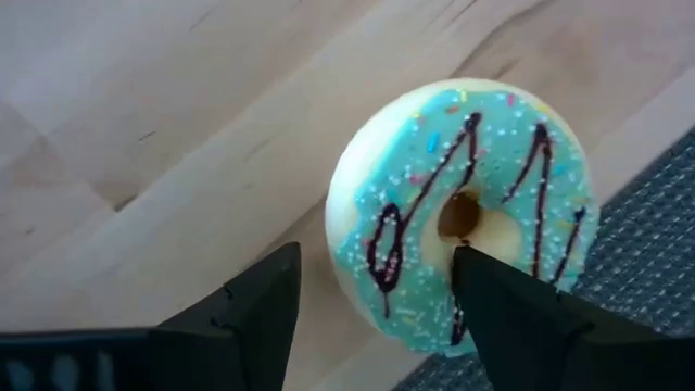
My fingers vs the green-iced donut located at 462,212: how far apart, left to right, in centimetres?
2.6 centimetres right
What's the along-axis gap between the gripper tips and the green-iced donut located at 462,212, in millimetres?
10 millimetres
